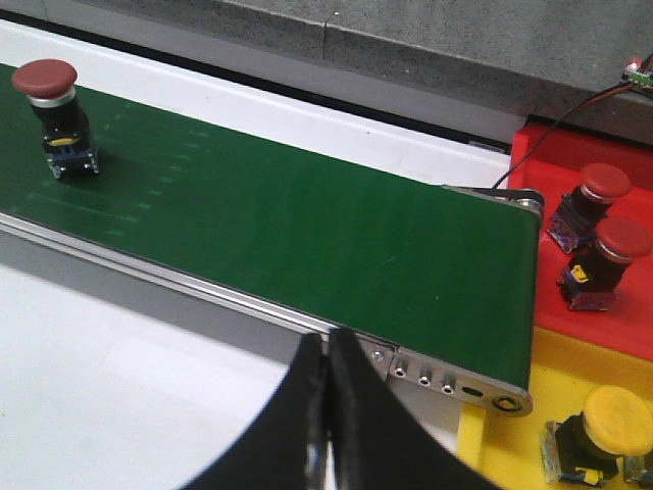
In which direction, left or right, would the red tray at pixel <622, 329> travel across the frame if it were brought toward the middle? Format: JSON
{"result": "left"}
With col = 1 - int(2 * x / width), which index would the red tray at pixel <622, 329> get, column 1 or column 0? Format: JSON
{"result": "column 0"}
